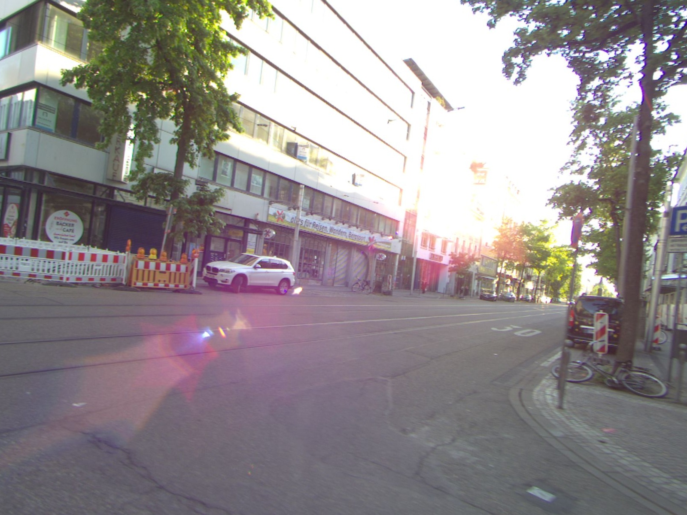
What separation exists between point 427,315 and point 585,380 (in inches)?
445

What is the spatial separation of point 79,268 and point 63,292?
14.9 feet

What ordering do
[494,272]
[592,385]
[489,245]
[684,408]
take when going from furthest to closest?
[494,272]
[489,245]
[592,385]
[684,408]

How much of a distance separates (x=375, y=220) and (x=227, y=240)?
17.9 meters

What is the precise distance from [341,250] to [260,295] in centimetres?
1658

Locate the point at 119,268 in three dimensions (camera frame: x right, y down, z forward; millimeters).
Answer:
(-7668, 370, 14356)

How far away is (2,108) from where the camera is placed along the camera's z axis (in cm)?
1848

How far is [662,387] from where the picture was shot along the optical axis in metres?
8.22

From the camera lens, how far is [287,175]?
2764 cm

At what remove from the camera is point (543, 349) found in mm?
12806

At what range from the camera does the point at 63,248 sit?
594 inches

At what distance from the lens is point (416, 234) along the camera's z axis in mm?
46145

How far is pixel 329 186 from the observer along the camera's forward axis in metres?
31.5

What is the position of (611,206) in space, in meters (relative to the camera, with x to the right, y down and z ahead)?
(15.99, -2.92, 25.64)

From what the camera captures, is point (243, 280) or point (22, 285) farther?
point (243, 280)

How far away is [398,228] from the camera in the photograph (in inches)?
1647

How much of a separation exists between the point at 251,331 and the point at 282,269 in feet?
38.6

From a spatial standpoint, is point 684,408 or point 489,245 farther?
point 489,245

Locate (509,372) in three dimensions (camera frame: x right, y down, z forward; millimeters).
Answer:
(3248, 2176, 8294)

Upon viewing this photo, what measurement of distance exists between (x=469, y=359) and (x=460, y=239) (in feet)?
167

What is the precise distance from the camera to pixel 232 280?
59.0 feet

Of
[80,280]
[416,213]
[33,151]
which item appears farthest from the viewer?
[416,213]

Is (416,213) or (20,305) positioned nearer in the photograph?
(20,305)
